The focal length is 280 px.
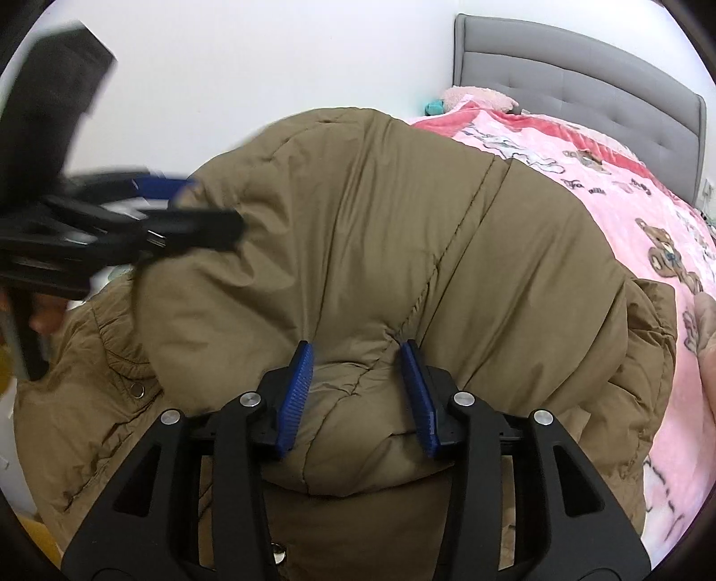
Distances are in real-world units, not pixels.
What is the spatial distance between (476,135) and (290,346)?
0.83m

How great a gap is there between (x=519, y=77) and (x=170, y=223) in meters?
1.60

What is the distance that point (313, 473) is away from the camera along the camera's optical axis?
0.08m

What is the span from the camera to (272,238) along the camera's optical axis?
11.3 cm

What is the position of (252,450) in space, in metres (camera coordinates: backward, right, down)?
(-0.058, -0.027, 0.043)

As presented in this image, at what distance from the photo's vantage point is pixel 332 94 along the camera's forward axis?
71.6 cm

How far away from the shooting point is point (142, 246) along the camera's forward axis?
91 mm

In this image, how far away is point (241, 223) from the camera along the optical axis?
111 mm

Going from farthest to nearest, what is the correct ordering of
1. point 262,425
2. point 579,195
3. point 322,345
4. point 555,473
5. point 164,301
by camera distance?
point 579,195 > point 322,345 > point 164,301 > point 262,425 > point 555,473

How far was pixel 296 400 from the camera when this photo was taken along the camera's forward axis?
0.08 meters

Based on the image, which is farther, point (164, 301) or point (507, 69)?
point (507, 69)

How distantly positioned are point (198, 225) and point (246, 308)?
0.136ft

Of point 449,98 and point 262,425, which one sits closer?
point 262,425

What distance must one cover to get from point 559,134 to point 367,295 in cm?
109.2

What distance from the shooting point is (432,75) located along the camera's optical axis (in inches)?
40.87

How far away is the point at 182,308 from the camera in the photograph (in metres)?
0.09

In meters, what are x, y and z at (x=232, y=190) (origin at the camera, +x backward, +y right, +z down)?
(-0.116, -0.059, -0.044)

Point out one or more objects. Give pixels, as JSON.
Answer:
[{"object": "metal snap", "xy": [136, 391]}]
